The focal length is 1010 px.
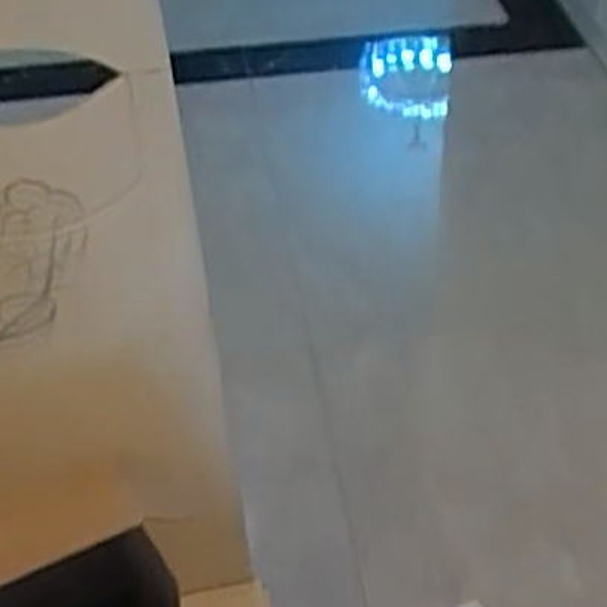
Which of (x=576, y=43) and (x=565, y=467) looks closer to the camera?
(x=565, y=467)

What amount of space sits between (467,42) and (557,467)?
1.269 meters

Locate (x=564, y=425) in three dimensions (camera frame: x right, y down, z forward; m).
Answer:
(0.408, 0.191, 1.552)

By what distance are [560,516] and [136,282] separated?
96.9 centimetres

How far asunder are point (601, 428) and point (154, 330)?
3.405 ft

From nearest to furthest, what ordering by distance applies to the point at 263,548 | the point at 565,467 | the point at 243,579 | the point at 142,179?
the point at 142,179, the point at 243,579, the point at 263,548, the point at 565,467

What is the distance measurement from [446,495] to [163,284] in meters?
0.994

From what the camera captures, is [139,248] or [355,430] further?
[355,430]

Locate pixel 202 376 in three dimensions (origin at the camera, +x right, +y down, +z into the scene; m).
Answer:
(-0.070, 0.051, 0.704)

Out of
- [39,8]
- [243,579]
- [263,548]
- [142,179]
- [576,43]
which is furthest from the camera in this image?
[576,43]

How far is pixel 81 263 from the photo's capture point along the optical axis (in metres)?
0.672

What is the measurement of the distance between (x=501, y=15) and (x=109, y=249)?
2.146 meters

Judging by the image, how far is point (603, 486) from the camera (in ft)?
4.906

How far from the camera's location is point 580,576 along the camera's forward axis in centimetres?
138.0

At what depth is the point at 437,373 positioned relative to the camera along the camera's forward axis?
1.591 metres

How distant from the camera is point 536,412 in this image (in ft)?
5.111

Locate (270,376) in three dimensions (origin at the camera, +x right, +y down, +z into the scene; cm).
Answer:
(-5.2, 11.7, 161.5)

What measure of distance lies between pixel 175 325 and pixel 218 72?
6.035ft

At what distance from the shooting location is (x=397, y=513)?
1.562m

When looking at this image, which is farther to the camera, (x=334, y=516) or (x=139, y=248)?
(x=334, y=516)

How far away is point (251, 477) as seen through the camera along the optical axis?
5.258 feet

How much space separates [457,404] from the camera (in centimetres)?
159.1

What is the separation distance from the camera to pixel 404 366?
1593 millimetres
